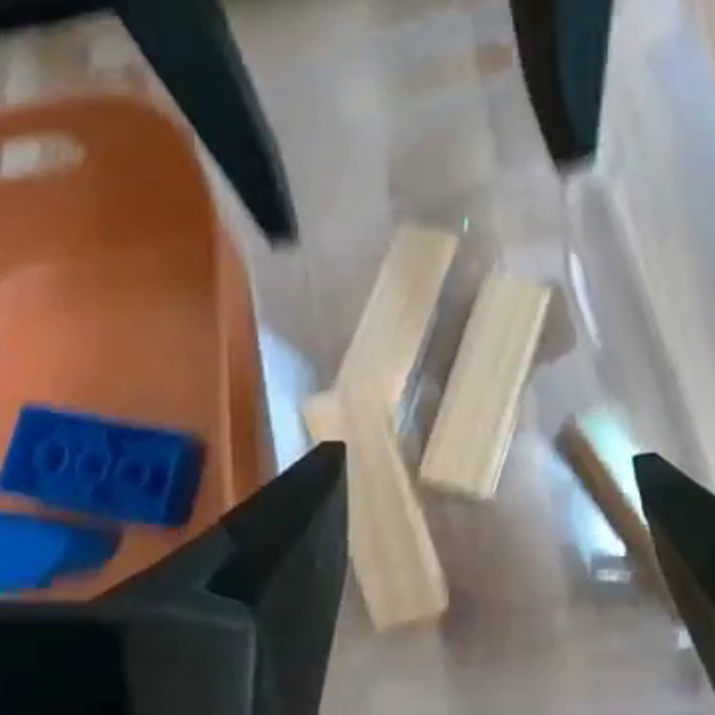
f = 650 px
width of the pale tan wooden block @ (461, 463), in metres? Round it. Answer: My estimate is 0.02 m.
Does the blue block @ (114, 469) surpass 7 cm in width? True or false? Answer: false
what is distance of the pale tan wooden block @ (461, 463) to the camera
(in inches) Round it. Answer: I'd estimate 8 in.
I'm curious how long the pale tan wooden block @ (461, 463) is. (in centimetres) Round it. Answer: close to 7 cm
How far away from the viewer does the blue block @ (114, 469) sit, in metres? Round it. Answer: About 0.22 m.
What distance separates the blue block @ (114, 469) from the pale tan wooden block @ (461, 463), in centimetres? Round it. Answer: That's roughly 12 cm.
